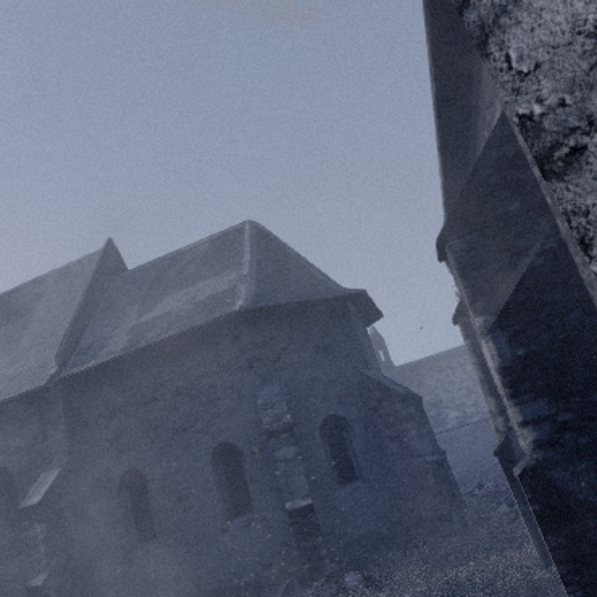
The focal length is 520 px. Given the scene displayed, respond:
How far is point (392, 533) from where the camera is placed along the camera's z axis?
521 inches

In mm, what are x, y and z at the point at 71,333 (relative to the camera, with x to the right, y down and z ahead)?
(-7281, 1145, 16421)

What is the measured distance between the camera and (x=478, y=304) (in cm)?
543

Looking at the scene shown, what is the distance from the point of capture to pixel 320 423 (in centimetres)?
1373

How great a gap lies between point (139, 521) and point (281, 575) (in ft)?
14.1

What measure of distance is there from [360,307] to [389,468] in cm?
531

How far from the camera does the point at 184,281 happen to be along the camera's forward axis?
17.0m

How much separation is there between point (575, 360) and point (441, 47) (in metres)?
3.68

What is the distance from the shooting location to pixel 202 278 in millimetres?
16645

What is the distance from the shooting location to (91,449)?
14596 mm

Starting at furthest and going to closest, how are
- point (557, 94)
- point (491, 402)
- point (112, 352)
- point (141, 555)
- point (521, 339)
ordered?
point (112, 352) → point (141, 555) → point (491, 402) → point (521, 339) → point (557, 94)

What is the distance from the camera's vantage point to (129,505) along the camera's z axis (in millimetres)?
14066

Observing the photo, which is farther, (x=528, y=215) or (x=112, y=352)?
(x=112, y=352)

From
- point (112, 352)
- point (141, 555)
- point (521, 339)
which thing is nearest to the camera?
point (521, 339)

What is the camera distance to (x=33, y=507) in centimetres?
1285

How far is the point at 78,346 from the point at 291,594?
9998 millimetres

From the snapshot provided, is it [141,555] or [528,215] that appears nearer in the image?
[528,215]

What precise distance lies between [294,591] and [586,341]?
30.7 ft

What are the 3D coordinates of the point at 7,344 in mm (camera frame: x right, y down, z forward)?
(-10268, 1654, 17989)

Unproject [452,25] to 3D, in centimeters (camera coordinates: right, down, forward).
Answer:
(165, -292, 566)

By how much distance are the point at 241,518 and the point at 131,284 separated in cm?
958

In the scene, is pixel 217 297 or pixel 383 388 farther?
pixel 217 297

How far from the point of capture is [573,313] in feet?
16.9
